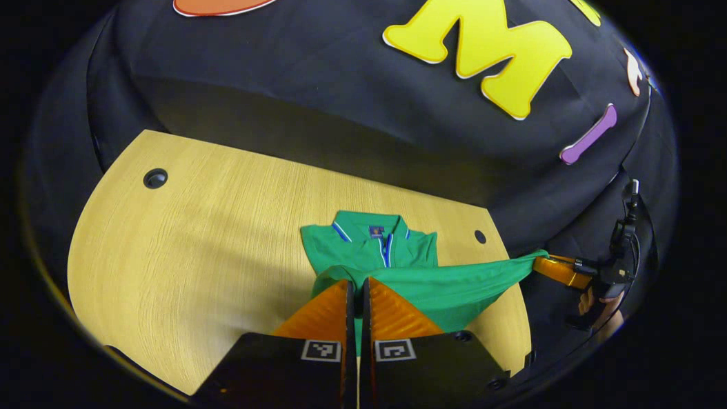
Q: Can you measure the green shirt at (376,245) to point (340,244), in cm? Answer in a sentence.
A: I'd say 7 centimetres.
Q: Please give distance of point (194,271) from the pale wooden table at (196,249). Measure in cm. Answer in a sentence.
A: They're about 4 centimetres apart.
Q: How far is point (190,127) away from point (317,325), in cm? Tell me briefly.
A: roughly 51 centimetres
